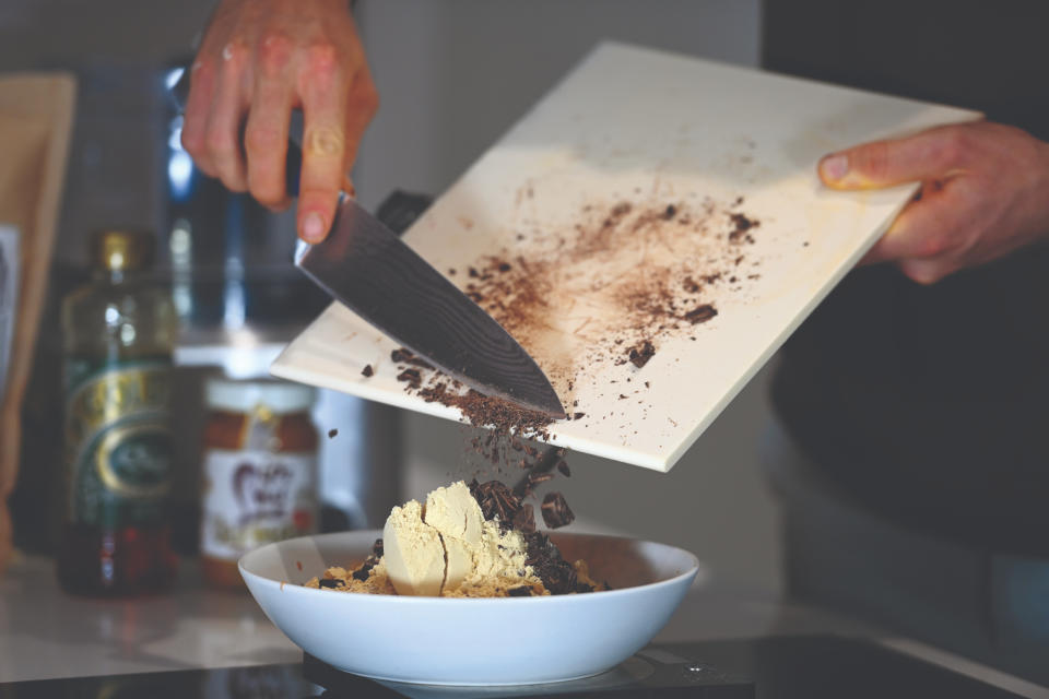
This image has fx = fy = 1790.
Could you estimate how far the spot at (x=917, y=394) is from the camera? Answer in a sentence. It's roughly 1.235 m from the lens.
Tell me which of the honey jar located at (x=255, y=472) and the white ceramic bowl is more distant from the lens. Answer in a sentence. The honey jar is more distant.
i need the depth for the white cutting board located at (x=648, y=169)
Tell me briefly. Depth: 1.028 m.
